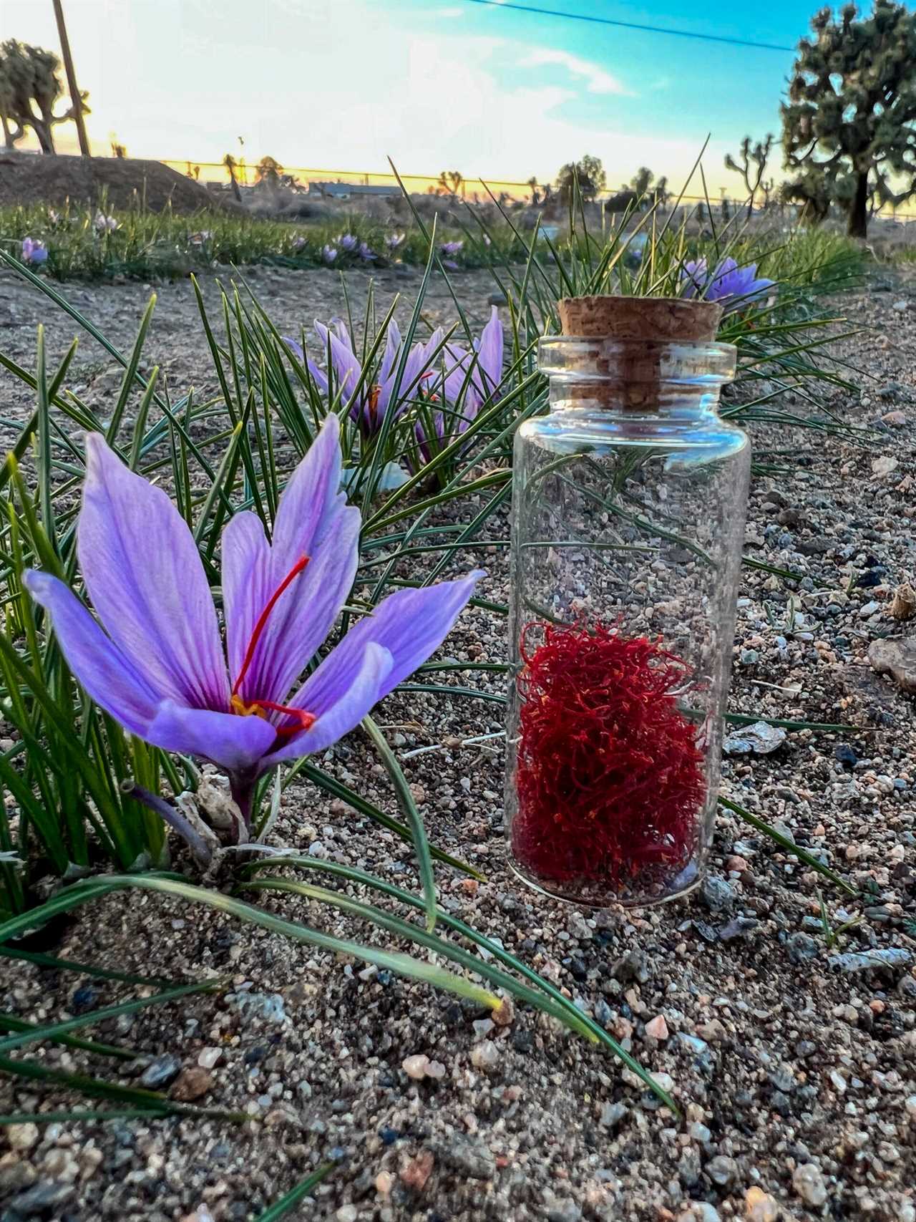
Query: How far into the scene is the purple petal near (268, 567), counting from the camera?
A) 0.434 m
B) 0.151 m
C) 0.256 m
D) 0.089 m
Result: B
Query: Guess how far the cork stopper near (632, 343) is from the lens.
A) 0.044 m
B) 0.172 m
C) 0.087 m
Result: B
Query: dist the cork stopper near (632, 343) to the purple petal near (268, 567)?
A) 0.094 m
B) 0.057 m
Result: B
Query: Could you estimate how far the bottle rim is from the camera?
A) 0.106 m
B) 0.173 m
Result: B
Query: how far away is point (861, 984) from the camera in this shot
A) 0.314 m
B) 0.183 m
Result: B
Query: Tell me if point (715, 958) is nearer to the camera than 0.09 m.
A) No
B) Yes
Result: A
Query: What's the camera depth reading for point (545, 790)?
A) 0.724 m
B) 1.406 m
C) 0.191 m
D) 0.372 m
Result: C
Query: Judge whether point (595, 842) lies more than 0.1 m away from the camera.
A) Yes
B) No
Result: A
